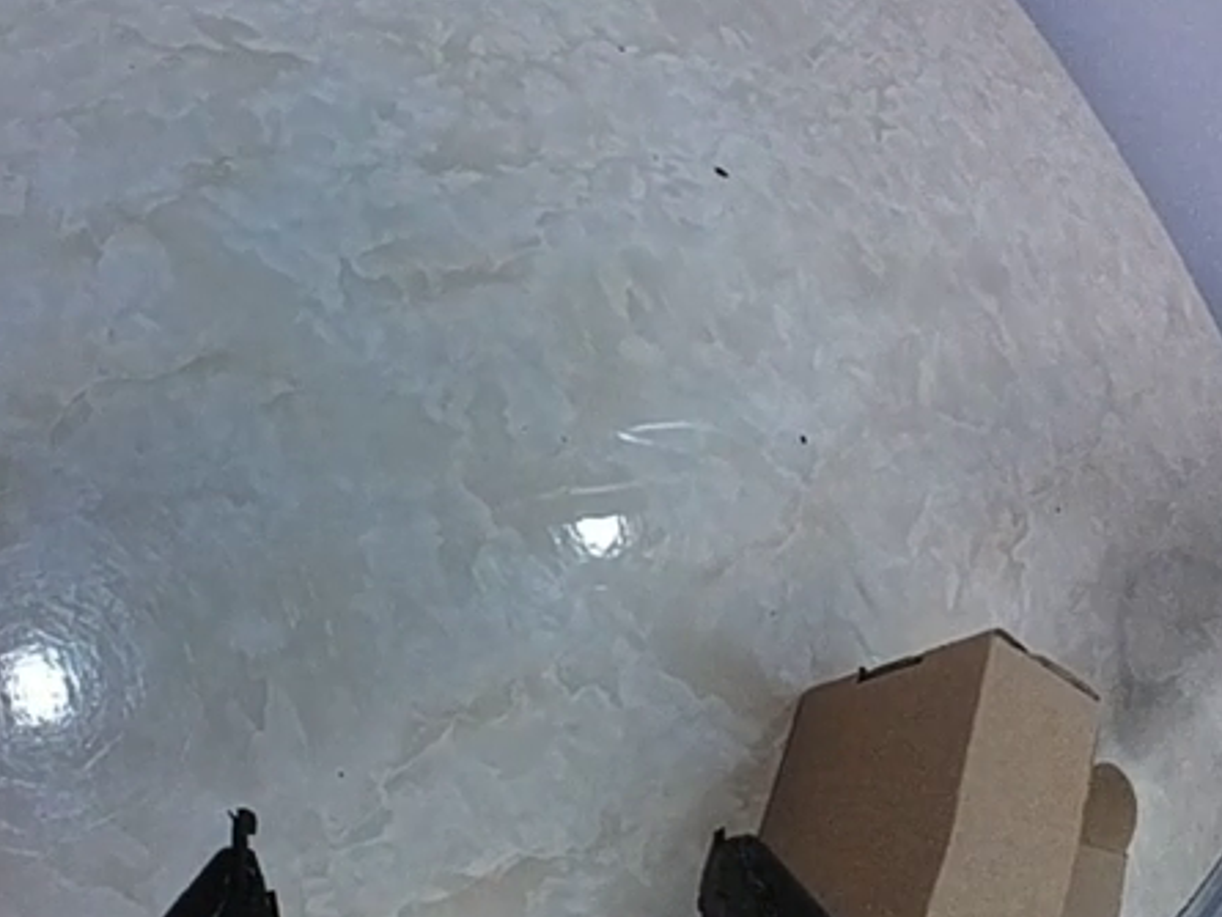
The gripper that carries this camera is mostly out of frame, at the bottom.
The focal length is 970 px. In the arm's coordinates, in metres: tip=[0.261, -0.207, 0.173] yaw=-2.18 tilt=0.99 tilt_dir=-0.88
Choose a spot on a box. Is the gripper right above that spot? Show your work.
Box: pixel (935, 772)
Spot straight below the gripper: (259, 873)
Gap right in the picture ≈ 0.158 m
Gap up in the picture ≈ 0.016 m
Picture right, in the arm's axes = (cos(yaw), sin(yaw)) = (cos(-2.18), sin(-2.18)) = (-0.572, -0.820)
Picture up, in the arm's axes = (-sin(yaw), cos(yaw)) = (0.820, -0.572)
Move = gap right × picture right + gap up × picture up = 0.158 × (-0.572, -0.820) + 0.016 × (0.820, -0.572) = (-0.077, -0.139) m
Goal = tip + move = (0.261, -0.207) + (-0.077, -0.139) = (0.184, -0.346) m
Length of the move = √((-0.077)² + (-0.139)²) = 0.159 m
Lined up (within 0.02 m)? 0.159 ≥ 0.02, so no
